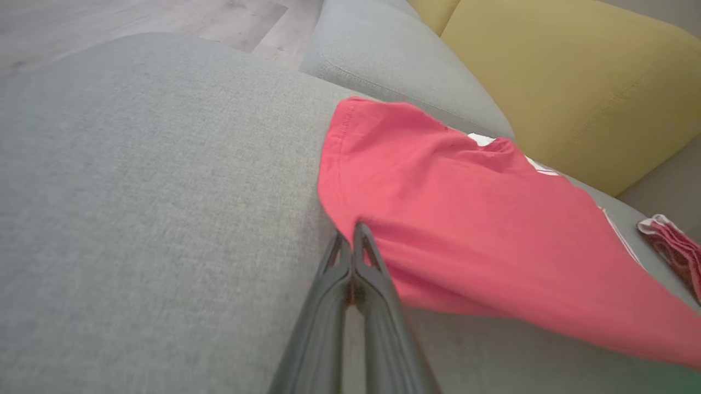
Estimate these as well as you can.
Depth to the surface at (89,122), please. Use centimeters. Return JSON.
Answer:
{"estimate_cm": 18.5}
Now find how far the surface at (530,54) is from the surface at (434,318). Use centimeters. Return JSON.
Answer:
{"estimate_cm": 92.1}
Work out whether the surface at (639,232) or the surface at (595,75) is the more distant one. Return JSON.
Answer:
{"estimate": "surface at (595,75)"}
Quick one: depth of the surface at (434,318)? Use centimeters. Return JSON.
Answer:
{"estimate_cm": 17.5}
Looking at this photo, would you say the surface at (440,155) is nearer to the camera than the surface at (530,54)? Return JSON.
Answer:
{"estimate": true}
